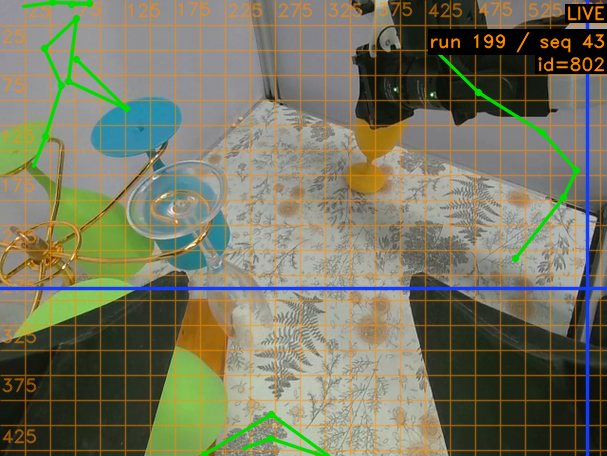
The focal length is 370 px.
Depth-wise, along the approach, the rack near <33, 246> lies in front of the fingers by 7.2 cm.
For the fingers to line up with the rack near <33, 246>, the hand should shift 18.3 cm left.
